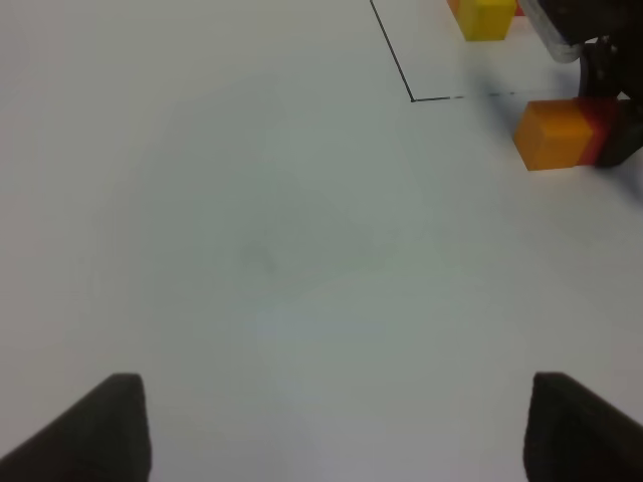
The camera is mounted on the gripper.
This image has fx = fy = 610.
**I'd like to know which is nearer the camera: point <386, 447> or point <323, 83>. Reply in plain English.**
Point <386, 447> is in front.

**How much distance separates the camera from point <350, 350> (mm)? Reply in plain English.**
The camera is 389 millimetres from point <350, 350>.

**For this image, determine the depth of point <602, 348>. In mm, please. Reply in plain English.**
The camera is 400 millimetres from point <602, 348>.

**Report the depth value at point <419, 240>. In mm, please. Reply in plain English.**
The camera is 444 millimetres from point <419, 240>.

